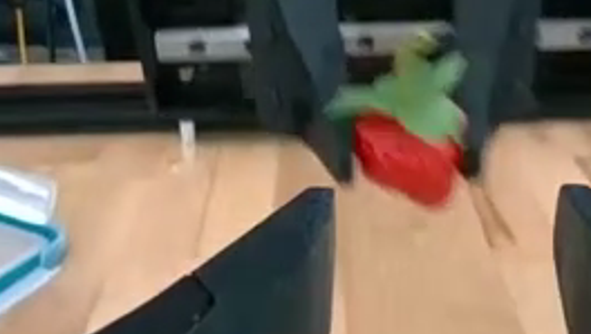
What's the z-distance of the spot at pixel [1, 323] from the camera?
16.6 inches.
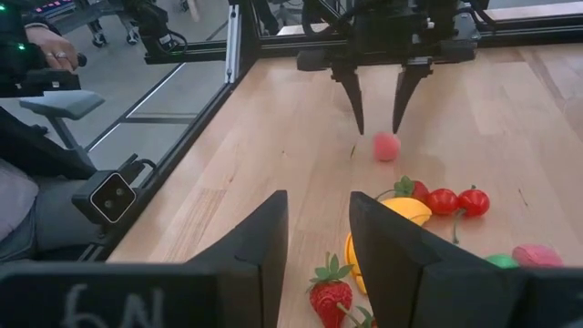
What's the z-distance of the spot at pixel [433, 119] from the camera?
15.5 inches.
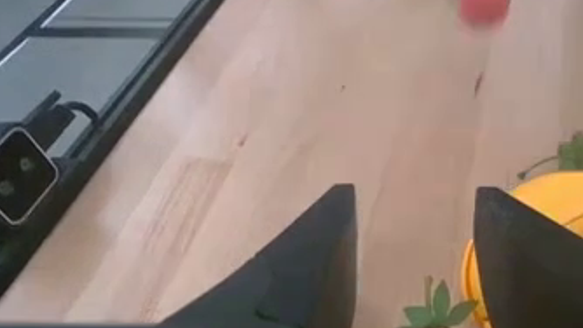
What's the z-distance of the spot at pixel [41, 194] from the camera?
14.0 inches.
